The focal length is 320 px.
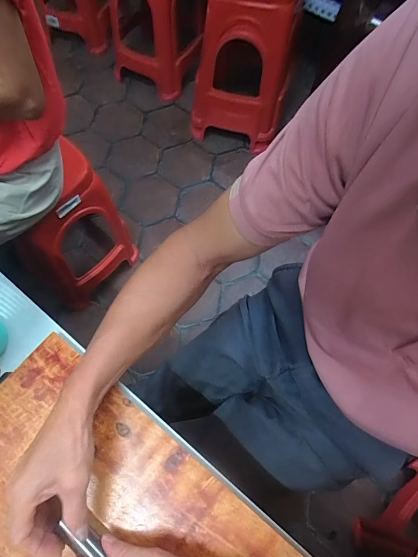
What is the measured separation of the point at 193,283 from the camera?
0.383 metres

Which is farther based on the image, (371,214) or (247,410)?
(247,410)

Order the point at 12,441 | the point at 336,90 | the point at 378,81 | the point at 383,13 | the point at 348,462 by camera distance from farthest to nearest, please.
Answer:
the point at 383,13 > the point at 348,462 > the point at 12,441 > the point at 336,90 > the point at 378,81

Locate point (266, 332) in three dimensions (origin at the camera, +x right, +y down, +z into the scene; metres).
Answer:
(0.093, 0.100, 0.548)

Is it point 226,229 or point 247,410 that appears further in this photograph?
point 247,410

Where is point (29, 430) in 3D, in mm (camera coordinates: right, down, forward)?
(-215, 182, 331)

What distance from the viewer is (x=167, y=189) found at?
1.436 metres

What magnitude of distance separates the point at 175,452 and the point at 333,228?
28.1cm

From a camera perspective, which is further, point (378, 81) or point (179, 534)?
point (179, 534)

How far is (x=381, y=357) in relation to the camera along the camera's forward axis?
344mm

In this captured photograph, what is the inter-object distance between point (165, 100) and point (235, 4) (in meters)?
0.535

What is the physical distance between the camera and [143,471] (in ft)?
1.049

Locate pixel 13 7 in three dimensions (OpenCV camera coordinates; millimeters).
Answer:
(-269, -354, 483)

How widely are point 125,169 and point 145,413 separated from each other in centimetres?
125.3

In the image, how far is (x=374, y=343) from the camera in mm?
343

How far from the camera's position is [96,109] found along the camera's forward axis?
5.035 feet

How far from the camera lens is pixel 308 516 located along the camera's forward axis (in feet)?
2.754

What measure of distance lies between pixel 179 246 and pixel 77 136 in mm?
1355

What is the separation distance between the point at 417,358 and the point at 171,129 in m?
1.411

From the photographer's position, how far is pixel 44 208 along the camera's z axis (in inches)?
28.75

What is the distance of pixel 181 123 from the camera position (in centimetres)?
149.4

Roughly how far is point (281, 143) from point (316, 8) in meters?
1.239

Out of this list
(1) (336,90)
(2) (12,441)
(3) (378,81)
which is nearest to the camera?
(3) (378,81)
